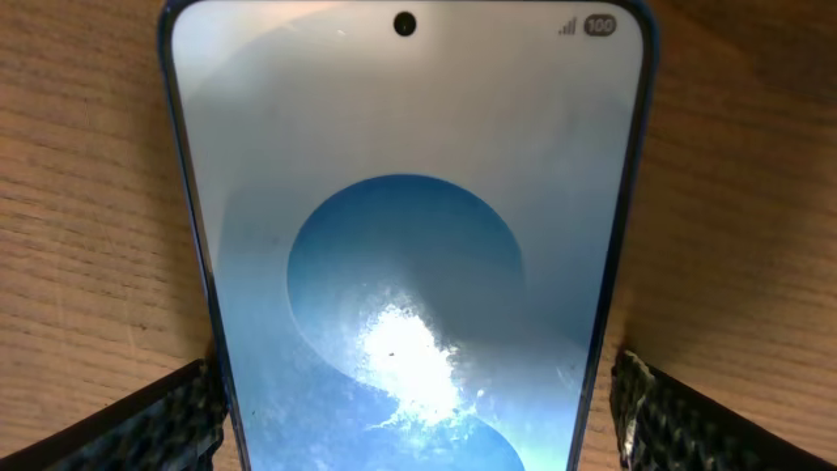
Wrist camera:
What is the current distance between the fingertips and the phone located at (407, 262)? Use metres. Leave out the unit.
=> 0.035
